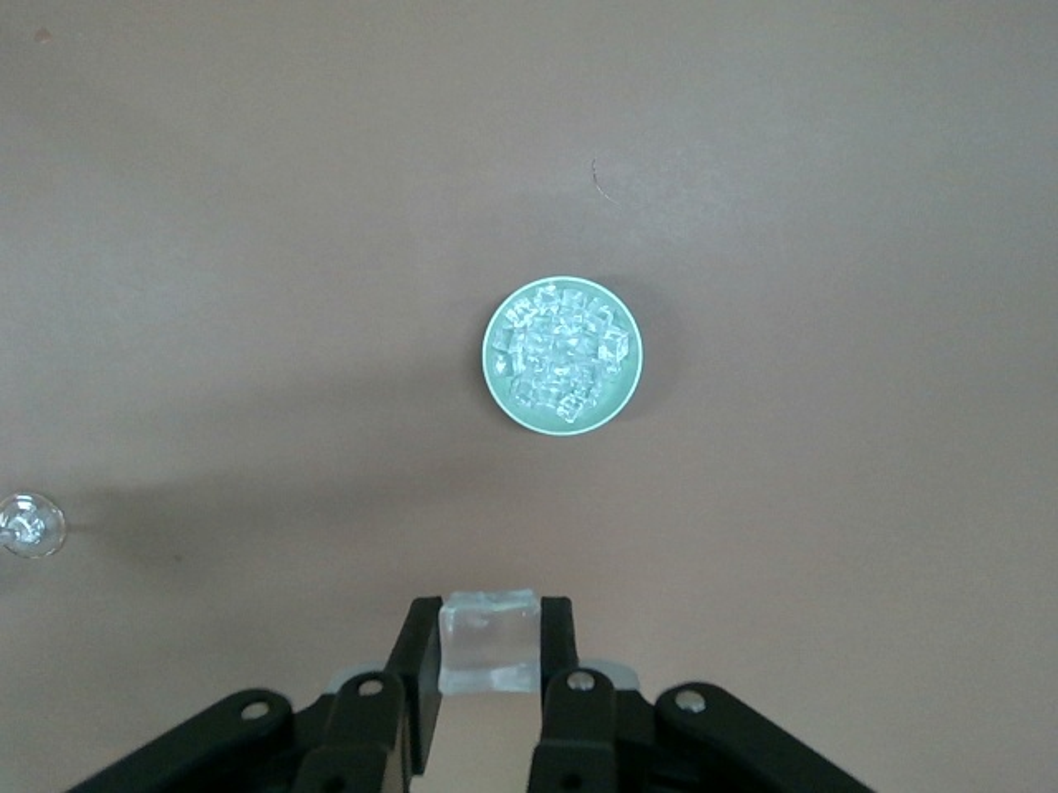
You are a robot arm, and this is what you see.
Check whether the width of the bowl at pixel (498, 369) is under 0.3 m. yes
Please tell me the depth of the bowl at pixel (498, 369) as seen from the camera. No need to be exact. 55 cm
